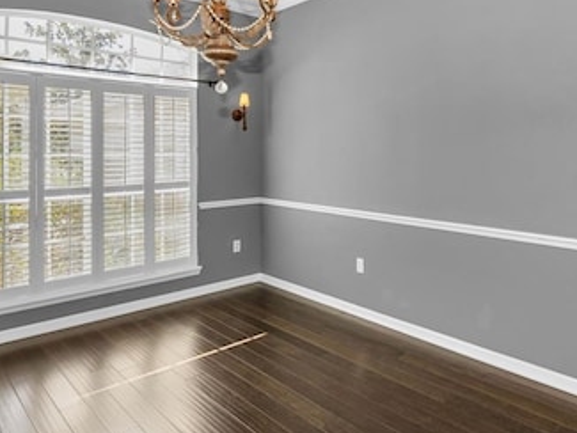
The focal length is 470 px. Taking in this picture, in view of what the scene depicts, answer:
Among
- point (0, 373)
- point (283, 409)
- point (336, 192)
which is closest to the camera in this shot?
point (283, 409)

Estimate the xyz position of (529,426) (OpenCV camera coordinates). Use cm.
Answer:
(132, 113, 248)

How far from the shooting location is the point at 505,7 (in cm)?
286

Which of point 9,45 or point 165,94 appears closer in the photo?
point 9,45

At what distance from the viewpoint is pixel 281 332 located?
3.96 metres

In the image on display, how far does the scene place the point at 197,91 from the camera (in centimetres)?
474

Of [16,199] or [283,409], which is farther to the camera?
[16,199]

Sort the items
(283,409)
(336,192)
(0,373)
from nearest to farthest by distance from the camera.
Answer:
(283,409) → (0,373) → (336,192)

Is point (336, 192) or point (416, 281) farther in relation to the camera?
point (336, 192)

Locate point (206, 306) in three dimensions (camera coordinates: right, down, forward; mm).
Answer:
(-725, 820, 4675)

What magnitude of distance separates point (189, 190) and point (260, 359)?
6.57 ft

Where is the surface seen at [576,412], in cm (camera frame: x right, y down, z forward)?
(164, 111, 256)

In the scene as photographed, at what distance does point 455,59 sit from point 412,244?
1.47 meters

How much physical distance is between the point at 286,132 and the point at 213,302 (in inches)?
72.4

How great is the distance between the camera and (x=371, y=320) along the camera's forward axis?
161 inches

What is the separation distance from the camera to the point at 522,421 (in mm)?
2528

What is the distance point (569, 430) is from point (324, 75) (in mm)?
3369

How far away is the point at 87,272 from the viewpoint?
4342mm

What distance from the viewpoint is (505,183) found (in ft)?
9.84

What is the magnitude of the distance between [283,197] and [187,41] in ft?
9.49

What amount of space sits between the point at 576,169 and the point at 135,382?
3087 millimetres

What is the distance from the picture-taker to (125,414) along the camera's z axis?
115 inches

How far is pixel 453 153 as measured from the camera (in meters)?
3.30
